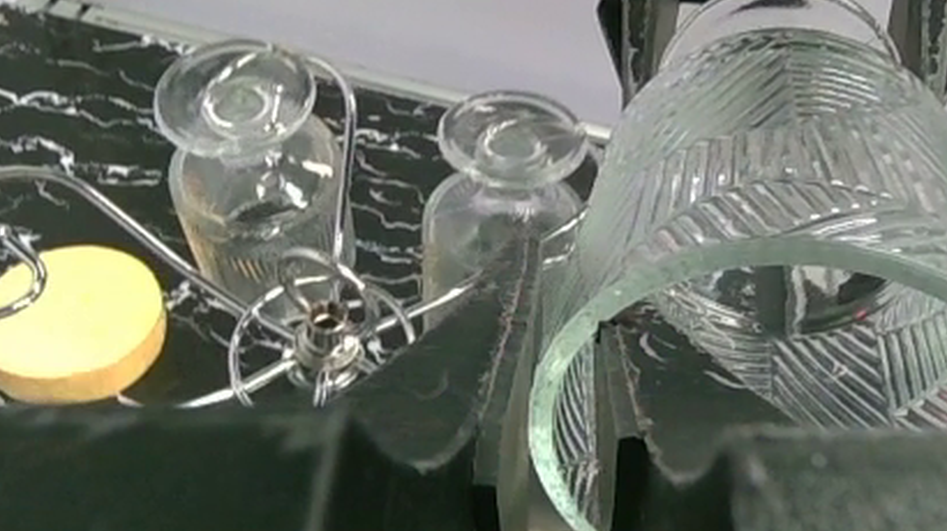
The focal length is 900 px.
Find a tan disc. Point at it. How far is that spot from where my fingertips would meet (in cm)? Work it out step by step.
Where the fingertips would meet: at (562, 266), depth ≈ 14.9 cm
Tan disc: at (91, 335), depth ≈ 56.6 cm
Ahead = object depth − fingertip depth = 56.6 − 14.9 = 41.7 cm
Right of the fingertips ≈ -30.4 cm
Down from the fingertips ≈ 9.9 cm
Distance = √(ahead² + right² + down²) = √(41.7² + (-30.4)² + 9.9²) = 52.5 cm
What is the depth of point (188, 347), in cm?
61.7
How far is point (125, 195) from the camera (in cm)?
69.3
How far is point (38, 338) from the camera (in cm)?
55.6
